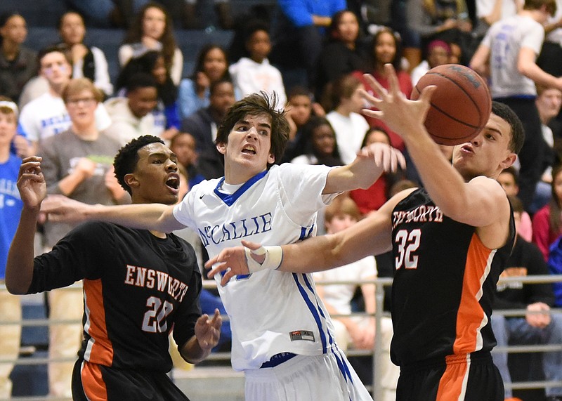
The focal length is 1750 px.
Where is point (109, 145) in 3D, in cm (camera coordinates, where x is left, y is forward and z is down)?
(142, 1451, -46)

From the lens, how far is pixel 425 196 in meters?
8.12

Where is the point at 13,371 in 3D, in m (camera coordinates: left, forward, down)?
(2.16, 14.15, 1.38)

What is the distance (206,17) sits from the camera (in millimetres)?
23277

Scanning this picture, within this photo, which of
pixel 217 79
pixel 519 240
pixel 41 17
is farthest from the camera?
pixel 41 17

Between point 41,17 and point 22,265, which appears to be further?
point 41,17

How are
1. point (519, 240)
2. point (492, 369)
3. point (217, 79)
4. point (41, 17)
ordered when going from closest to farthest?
point (492, 369)
point (519, 240)
point (217, 79)
point (41, 17)

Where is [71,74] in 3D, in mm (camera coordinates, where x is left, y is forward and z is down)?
(2022, 16903, -1220)

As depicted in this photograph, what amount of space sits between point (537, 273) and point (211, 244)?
21.1 ft

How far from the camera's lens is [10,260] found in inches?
332

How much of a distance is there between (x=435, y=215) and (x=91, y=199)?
6227 mm

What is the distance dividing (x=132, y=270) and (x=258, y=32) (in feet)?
34.5

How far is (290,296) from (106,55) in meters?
13.1

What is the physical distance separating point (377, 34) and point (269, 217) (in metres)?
11.4

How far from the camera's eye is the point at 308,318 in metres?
8.35

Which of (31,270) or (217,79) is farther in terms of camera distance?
(217,79)

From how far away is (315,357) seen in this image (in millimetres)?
8466

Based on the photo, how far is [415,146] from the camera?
6.79m

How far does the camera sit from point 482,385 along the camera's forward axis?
7.71m

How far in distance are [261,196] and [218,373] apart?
5.50 m

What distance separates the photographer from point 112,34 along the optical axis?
21.4m

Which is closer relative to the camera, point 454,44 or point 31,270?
point 31,270

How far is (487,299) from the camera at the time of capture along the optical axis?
788 centimetres
